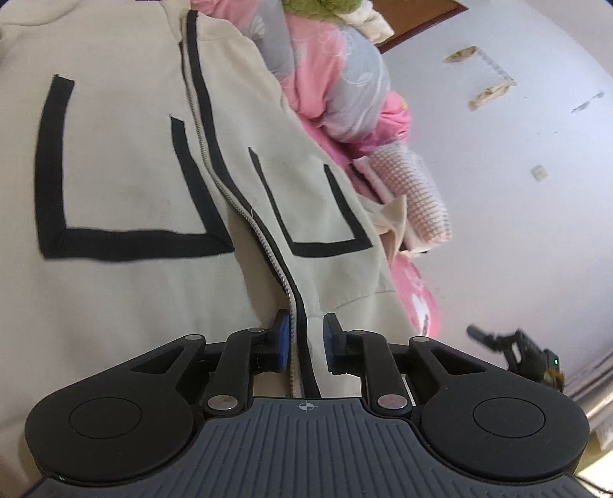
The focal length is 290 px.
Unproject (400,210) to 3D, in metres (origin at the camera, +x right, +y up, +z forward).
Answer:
(0.186, 0.082, 0.546)

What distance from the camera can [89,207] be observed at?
0.100m

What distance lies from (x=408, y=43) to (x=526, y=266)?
1.783 m

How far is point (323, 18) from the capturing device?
0.412 m

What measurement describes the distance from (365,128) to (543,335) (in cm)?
149.1

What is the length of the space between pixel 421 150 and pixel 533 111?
87.1 cm

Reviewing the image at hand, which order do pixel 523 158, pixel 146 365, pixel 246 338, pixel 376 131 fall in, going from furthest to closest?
1. pixel 523 158
2. pixel 376 131
3. pixel 246 338
4. pixel 146 365

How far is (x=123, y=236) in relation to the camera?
0.110 metres

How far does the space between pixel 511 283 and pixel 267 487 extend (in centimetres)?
170.3

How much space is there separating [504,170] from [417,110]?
0.683 metres

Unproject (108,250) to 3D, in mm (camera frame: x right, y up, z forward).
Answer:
(-85, 1, 101)

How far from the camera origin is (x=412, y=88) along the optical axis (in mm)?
1634

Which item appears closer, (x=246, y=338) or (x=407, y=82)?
(x=246, y=338)

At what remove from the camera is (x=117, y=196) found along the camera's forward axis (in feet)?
0.382

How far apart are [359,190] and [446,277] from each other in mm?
1012

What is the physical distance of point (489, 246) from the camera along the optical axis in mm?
1370

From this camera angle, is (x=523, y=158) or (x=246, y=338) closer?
(x=246, y=338)

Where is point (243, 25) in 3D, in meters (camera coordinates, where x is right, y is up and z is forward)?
(-0.108, 0.381, 0.362)

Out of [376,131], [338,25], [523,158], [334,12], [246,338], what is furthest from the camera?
[523,158]

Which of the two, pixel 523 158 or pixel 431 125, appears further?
pixel 431 125

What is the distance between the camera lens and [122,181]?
12.2 centimetres

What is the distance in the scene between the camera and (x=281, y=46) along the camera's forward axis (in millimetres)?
432

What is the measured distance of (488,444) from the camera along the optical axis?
0.041m
